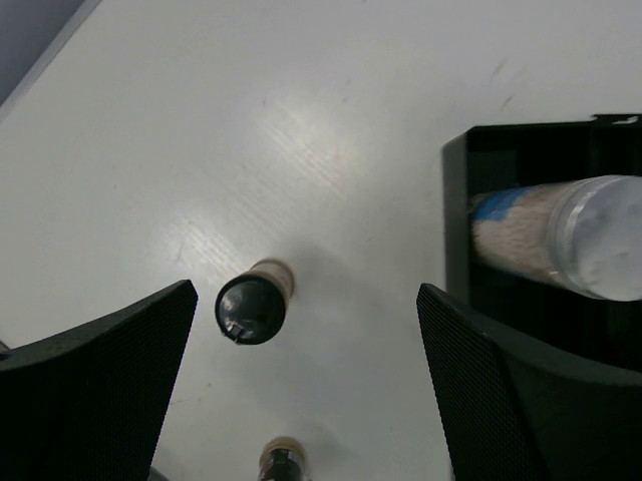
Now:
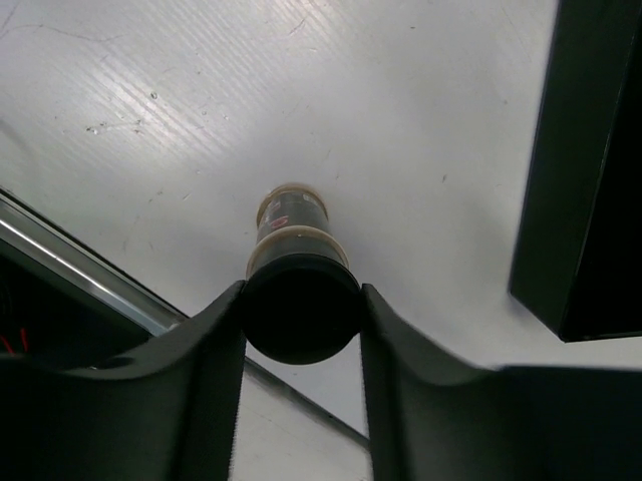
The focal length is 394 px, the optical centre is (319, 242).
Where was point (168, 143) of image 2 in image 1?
[219, 410]
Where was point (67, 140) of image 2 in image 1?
hidden
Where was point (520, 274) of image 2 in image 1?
out of view
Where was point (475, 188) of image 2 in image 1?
[415, 437]
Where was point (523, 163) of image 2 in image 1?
hidden
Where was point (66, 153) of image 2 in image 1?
hidden
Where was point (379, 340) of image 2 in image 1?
on the gripper
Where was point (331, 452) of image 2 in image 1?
out of view
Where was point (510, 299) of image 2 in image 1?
out of view
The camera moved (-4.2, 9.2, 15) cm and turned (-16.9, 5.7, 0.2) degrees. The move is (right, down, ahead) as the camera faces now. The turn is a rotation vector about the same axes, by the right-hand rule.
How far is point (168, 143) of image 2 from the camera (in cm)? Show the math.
Match in image 1: (219, 410)
Lens distortion: small
Without the rotation = (219, 410) rotated by (16.9, -5.7, -0.2) degrees = (186, 288)
Shift in y = 288 − 143 = 145 px
Pixels from centre = 288 − 242 = 46 px
Depth = (focal length × move down − pixels from centre × move ahead) ÷ shift = (394 × 9.2 − 46 × 15) ÷ 145 = (3624.8 − 690) ÷ 145 = 2934.8 ÷ 145 = 20.2 cm
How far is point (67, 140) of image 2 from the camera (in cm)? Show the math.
Match in image 1: hidden, so can't triangulate
Depth by eye ≈ 19.4 cm
